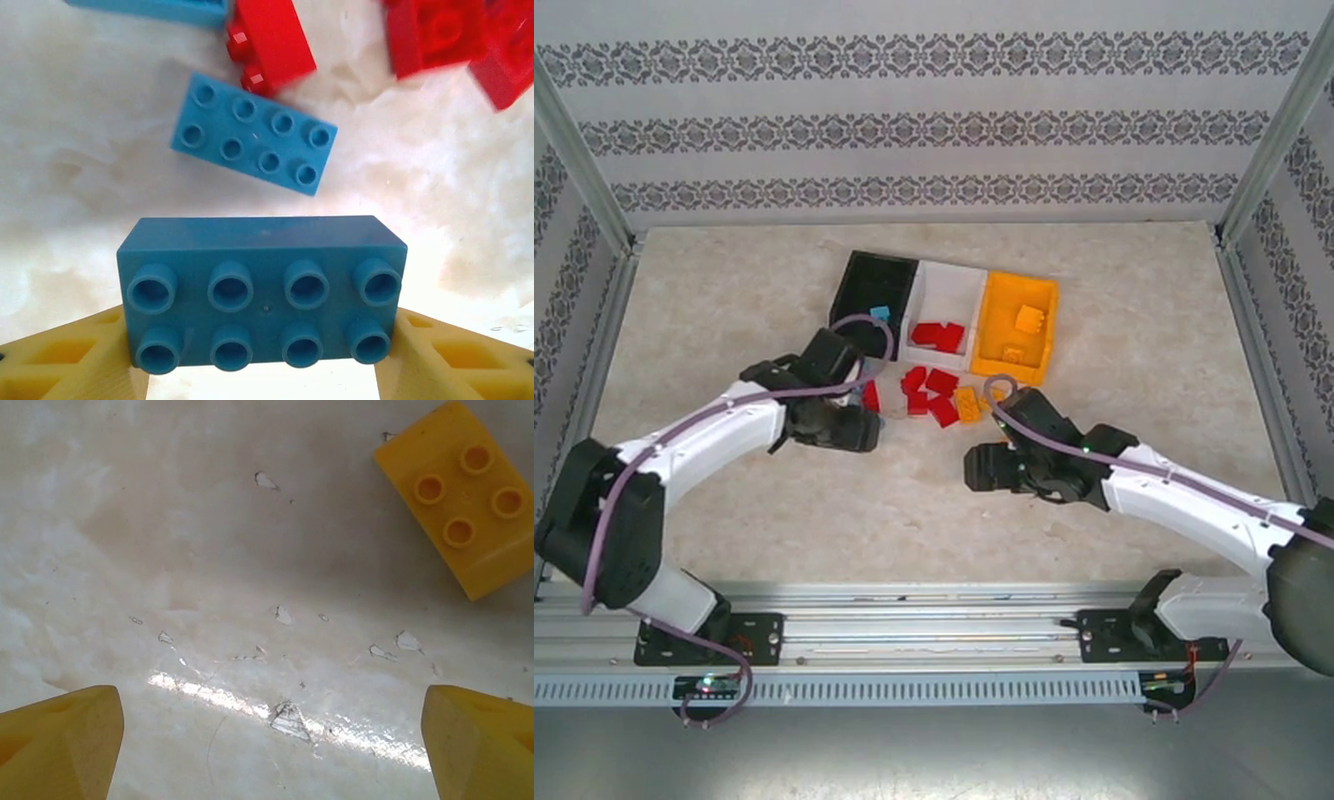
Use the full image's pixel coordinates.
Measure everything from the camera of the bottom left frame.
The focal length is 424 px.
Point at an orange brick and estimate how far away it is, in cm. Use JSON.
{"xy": [469, 500], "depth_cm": 12.9}
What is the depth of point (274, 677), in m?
0.170
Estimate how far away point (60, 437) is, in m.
0.199
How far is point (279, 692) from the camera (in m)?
0.170
